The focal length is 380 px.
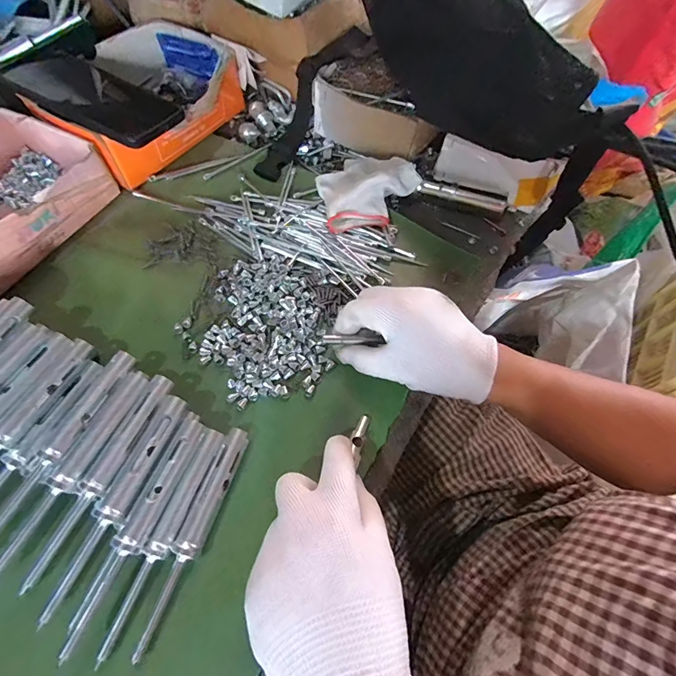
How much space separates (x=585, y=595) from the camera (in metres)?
0.198

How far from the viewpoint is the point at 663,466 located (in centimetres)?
27.4

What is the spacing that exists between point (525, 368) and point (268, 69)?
0.448 metres

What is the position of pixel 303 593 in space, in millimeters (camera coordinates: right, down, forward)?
(-18, 132, 194)

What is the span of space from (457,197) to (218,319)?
28.0cm

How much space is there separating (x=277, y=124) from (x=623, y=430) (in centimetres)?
47.0

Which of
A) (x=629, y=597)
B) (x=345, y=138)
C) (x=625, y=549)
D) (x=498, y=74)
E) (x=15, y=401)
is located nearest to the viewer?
(x=629, y=597)

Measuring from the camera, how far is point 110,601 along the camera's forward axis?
0.247 meters

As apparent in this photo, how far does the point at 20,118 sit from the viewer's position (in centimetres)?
37.2

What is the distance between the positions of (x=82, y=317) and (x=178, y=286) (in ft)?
0.279

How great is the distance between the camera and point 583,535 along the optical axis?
0.229m

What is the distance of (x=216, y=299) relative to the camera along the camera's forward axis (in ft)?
1.144

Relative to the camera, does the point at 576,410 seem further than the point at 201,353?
No

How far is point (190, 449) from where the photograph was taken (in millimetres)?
269

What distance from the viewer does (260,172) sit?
41.8 cm

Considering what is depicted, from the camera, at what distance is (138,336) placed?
1.083 ft

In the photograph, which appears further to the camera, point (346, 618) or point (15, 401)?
point (15, 401)

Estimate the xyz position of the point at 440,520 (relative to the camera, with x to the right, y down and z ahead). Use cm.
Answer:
(11.2, 19.9, 41.1)

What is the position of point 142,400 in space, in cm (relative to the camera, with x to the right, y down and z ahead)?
(-14.4, 4.6, 27.7)

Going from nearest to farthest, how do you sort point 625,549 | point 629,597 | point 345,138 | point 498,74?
point 629,597
point 625,549
point 498,74
point 345,138

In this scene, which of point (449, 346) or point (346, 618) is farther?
point (449, 346)

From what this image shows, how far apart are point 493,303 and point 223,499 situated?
19.98 inches

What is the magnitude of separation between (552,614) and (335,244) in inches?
12.57
